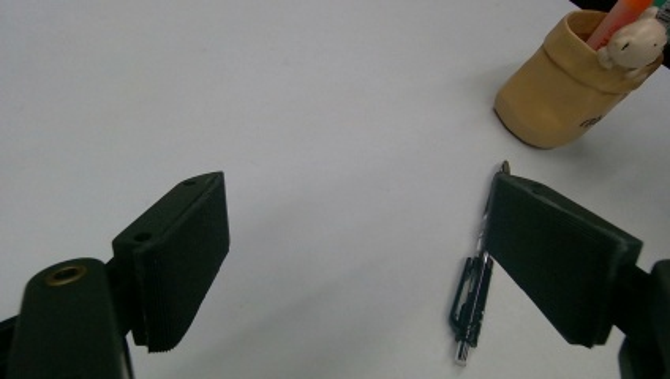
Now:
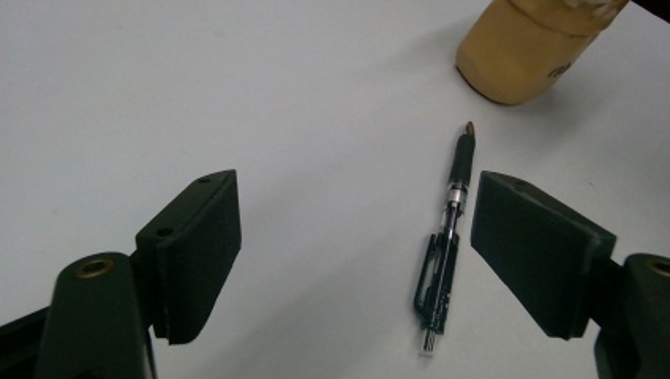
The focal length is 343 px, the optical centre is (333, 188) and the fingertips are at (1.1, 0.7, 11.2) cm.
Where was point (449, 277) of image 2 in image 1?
[483, 296]
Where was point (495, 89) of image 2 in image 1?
[530, 133]
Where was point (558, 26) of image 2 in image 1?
[592, 83]
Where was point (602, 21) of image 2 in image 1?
[633, 82]
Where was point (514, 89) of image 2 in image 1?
[547, 134]
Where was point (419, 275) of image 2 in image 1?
[455, 293]
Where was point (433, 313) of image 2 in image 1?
[468, 327]
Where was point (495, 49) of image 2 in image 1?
[533, 98]
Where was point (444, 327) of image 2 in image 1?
[478, 340]
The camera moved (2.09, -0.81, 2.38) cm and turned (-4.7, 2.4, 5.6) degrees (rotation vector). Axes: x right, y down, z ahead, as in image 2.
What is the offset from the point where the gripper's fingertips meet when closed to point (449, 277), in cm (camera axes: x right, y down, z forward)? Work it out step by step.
In image 1: (483, 296)
Lens distortion: small
Without the rotation = (483, 296) rotated by (4.7, -2.4, -5.6) degrees = (471, 250)
Shift in y = 250 - 277 = -27 px
Pixels from centre = 250 - 188 = 62 px
Depth = (focal length * move down - pixels from centre * move ahead) / shift = (343 * (-0.81) - 62 * 2.38) / (-27) = (-277.83 - 147.56) / (-27) = -425.39 / (-27) = 15.8 cm
Right of the camera = (x - centre x) * depth / focal length = (449 - 333) * 15.8 / 343 = 5.3 cm
Down from the camera = (y - centre y) * depth / focal length = (277 - 188) * 15.8 / 343 = 4.1 cm
Offset = (right, down, depth) - fingertips = (5.3, 4.1, 15.8) - (1.1, 0.7, 11.2) = (4.2, 3.4, 4.6) cm
Between the fingers? no
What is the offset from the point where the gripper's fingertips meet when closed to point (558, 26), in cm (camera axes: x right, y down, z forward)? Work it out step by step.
In image 1: (592, 83)
Lens distortion: small
Without the rotation = (592, 83) rotated by (4.7, -2.4, -5.6) degrees = (565, 31)
Shift in x = 565 - 558 = 7 px, too small to triangulate
Estimated depth ≈ 19.7 cm
Right of the camera ≈ 13.1 cm
Down from the camera ≈ -9.5 cm
Offset = (right, down, depth) - fingertips = (13.1, -9.5, 19.7) - (1.1, 0.7, 11.2) = (12.0, -10.2, 8.5) cm
Between the fingers? no
